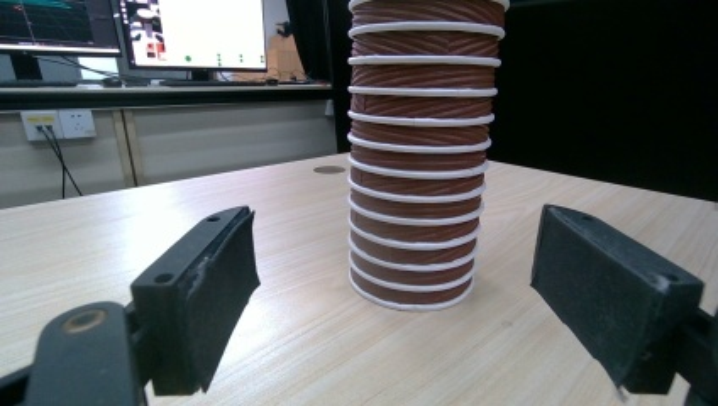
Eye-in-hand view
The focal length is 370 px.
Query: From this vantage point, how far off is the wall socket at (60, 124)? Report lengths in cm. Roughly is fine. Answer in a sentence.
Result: The wall socket at (60, 124) is at a depth of 111cm.
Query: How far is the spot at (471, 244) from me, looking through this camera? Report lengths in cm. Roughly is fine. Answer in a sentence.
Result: From the lens, the spot at (471, 244) is about 23cm away.
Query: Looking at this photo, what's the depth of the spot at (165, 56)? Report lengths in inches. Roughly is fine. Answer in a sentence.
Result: Seen from the camera, the spot at (165, 56) lies at a depth of 60in.
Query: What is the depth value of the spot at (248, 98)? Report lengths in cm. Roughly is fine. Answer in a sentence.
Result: The distance between the lens and the spot at (248, 98) is 141cm.
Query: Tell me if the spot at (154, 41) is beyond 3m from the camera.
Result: no
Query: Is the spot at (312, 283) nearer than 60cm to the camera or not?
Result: yes
